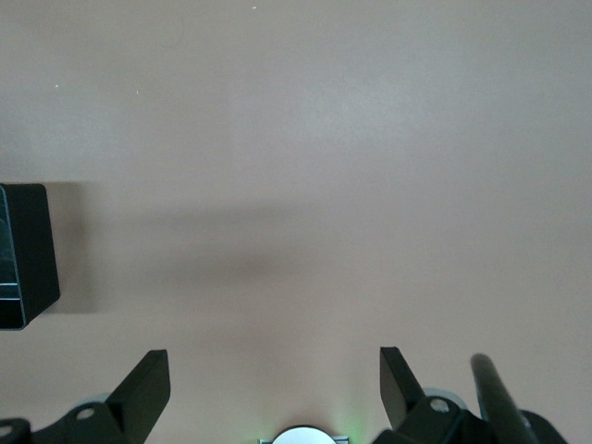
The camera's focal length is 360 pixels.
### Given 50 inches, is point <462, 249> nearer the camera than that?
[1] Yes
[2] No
1

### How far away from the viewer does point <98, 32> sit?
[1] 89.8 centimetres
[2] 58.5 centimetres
2

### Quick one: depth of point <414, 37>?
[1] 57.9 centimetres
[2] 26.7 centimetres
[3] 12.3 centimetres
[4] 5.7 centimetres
1

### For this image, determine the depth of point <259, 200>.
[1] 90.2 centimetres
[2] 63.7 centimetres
2

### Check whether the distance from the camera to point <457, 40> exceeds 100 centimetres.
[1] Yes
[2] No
2

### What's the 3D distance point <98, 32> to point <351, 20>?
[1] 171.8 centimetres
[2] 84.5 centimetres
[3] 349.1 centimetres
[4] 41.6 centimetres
4

